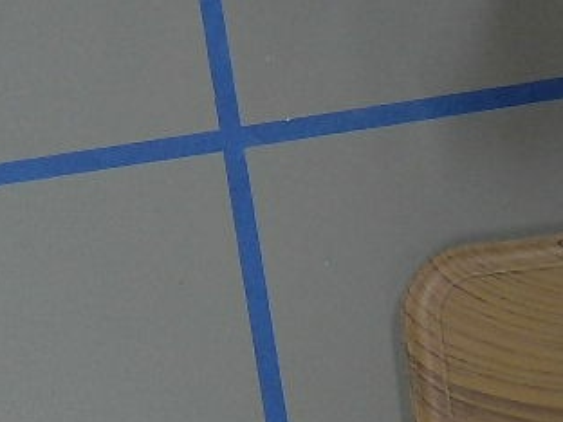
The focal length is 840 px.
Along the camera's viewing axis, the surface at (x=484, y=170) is 39 centimeters out.
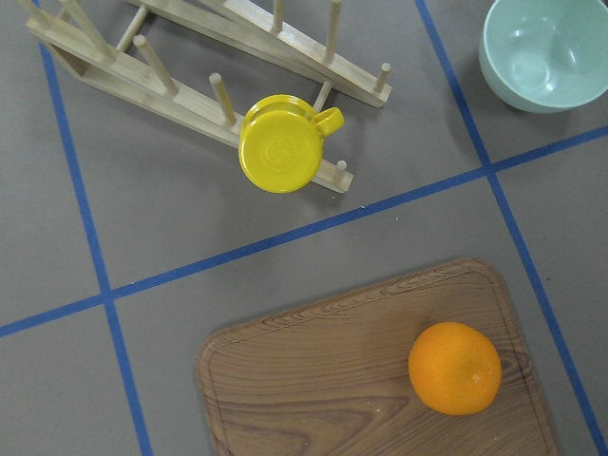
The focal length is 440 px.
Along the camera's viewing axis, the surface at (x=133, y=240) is 44 centimeters out.
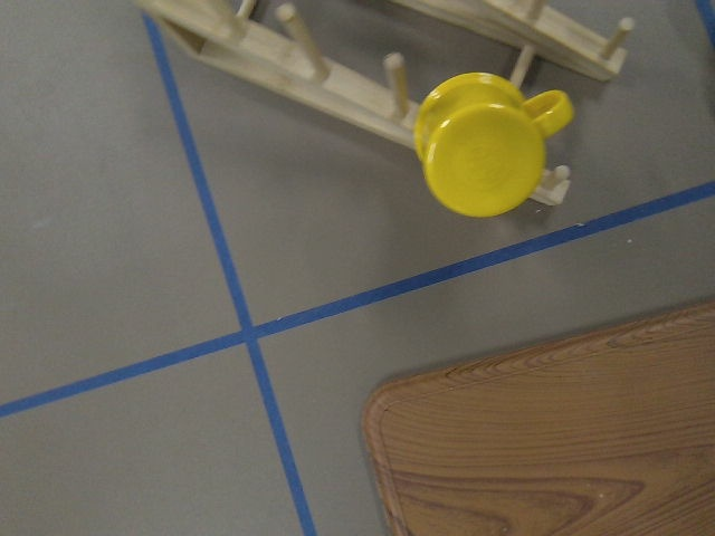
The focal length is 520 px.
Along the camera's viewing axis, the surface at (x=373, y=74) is 40 centimeters out.
